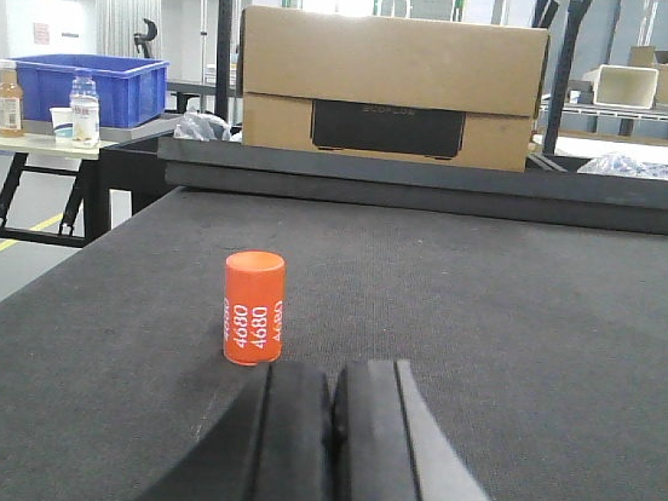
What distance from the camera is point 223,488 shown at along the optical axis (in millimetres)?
77

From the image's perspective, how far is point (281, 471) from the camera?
0.265 ft

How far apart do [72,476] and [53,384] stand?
105mm

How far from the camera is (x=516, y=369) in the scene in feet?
1.653

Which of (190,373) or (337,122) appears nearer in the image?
(190,373)

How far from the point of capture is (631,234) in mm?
945

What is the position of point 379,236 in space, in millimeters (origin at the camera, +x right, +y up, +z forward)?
(63, 19, 821)

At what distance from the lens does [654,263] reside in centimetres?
81.6

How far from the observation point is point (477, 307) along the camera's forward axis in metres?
0.618

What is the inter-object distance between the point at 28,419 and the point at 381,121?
2.331 feet

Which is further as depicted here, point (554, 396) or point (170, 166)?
point (170, 166)

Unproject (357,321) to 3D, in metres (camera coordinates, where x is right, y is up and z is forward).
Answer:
(0.023, -0.066, 0.564)

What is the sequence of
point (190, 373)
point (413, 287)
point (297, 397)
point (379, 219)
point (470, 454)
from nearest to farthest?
point (297, 397) → point (470, 454) → point (190, 373) → point (413, 287) → point (379, 219)

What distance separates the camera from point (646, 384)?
1.654 feet

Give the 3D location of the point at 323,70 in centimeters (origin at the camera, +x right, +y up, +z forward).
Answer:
(-1.5, 28.2, 93.3)

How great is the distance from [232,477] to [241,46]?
3.150 feet

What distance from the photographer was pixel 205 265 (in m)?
0.670

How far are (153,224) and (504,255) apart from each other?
47.0 centimetres

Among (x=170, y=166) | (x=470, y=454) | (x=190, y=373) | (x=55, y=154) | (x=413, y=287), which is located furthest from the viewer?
(x=55, y=154)

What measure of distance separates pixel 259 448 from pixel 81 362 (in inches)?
16.47

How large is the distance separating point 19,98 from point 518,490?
1.560 m

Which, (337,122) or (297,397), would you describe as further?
(337,122)

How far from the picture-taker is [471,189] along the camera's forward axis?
95.6cm
